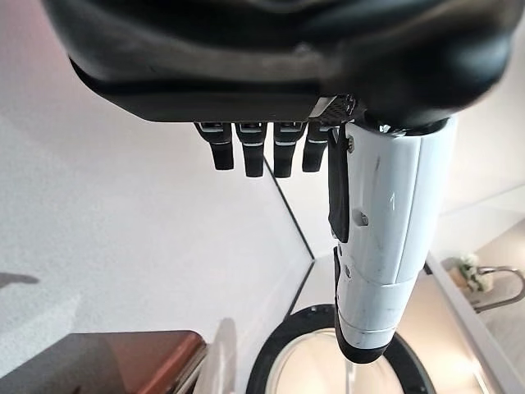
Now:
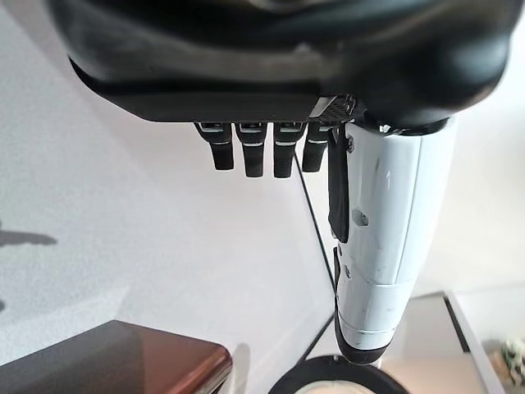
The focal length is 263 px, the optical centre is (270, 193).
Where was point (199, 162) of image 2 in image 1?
[135, 144]
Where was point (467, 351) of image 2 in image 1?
[430, 274]
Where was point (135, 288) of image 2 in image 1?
[89, 294]
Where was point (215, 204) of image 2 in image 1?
[164, 187]
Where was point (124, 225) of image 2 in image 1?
[56, 229]
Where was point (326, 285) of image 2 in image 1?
[297, 243]
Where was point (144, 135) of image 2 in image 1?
[57, 122]
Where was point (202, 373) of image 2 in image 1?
[172, 366]
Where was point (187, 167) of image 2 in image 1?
[121, 151]
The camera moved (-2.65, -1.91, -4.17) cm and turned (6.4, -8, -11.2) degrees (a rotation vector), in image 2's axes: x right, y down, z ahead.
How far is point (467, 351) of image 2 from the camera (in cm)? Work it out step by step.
Same point in image 1: (430, 274)
Lens distortion: small
Without the rotation = (430, 274) rotated by (-6.4, 8, 11.2) degrees = (470, 357)
Shift in y = 357 - 351 = 6 px, too small to triangulate
Depth ≈ 77.7 cm
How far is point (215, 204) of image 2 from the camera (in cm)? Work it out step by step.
Same point in image 1: (164, 187)
Lens distortion: small
Without the rotation = (164, 187) rotated by (-6.4, 8, 11.2) degrees = (205, 200)
Shift in x = 205 - 215 = -10 px
Pixels from centre = 205 - 270 = -65 px
Depth = (focal length × move right - pixels from centre × move ahead) / shift = (263 × (-2.65) - (-65) × (-4.17)) / (-10) = (-696.95 - 271.05) / (-10) = -968 / (-10) = 96.8 cm
